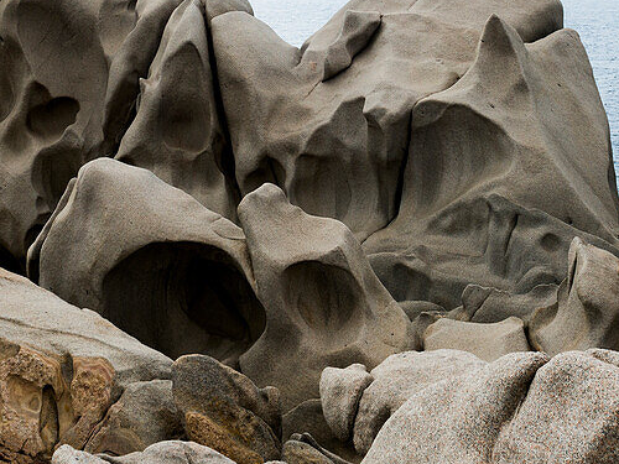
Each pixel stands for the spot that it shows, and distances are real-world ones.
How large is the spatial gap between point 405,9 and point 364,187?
320cm

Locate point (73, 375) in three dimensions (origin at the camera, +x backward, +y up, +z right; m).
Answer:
(-8.67, -1.20, -1.97)

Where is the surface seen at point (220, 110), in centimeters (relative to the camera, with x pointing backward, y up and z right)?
(-1541, 178, -130)

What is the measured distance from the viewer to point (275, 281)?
10.9m

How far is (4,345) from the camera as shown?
28.5 feet

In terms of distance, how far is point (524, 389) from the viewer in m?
4.75

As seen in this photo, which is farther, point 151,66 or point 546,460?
point 151,66

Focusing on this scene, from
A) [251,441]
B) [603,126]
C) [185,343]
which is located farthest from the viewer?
[603,126]

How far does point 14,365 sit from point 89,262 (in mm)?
2613

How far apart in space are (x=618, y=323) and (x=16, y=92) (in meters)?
10.5

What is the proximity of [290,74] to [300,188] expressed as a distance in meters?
1.75

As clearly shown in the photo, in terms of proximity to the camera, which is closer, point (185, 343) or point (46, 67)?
point (185, 343)

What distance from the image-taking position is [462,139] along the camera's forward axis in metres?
13.6

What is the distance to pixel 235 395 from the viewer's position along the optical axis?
8.62 metres

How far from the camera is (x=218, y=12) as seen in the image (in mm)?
15690

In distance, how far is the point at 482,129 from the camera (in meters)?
13.4

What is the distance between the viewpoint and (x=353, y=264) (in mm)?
11065

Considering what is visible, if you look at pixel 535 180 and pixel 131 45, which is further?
pixel 131 45

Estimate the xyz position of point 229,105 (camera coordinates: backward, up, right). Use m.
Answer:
(-15.23, 1.83, -1.16)

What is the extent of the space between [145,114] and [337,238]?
505 cm

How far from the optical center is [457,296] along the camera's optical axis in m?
13.2

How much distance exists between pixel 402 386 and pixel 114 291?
16.1 feet

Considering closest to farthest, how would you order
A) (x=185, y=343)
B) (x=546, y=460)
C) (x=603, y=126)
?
(x=546, y=460)
(x=185, y=343)
(x=603, y=126)
